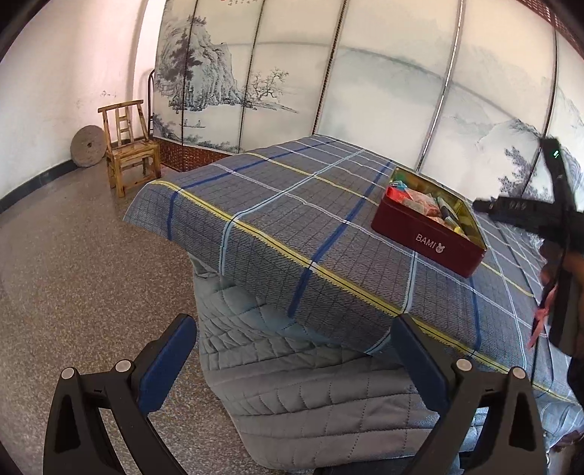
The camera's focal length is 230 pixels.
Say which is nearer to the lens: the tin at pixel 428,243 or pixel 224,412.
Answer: The tin at pixel 428,243
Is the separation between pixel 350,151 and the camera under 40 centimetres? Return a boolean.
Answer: False
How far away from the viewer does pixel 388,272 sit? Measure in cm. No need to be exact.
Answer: ~24 centimetres
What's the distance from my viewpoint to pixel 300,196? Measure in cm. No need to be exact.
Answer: ~34 centimetres
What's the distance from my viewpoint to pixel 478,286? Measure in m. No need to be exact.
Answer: ~0.25 metres
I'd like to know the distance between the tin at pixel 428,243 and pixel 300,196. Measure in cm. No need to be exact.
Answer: ~20 centimetres
